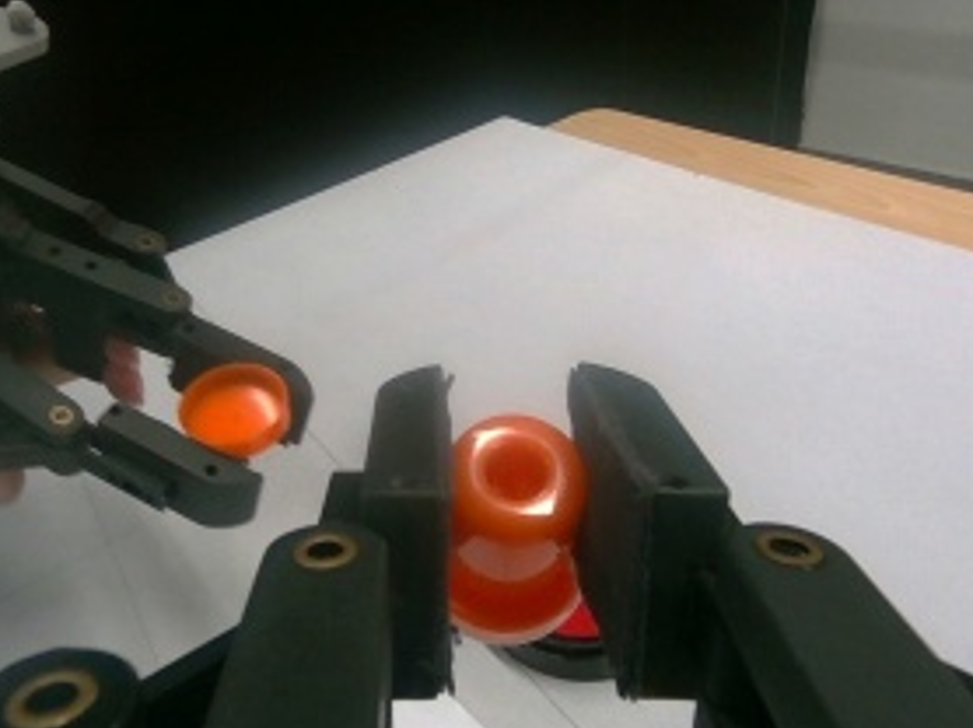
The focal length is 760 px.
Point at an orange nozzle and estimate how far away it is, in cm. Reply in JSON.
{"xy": [236, 397], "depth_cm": 18.9}
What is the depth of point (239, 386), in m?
0.190
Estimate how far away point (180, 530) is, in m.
0.301
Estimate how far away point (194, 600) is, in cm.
27.1
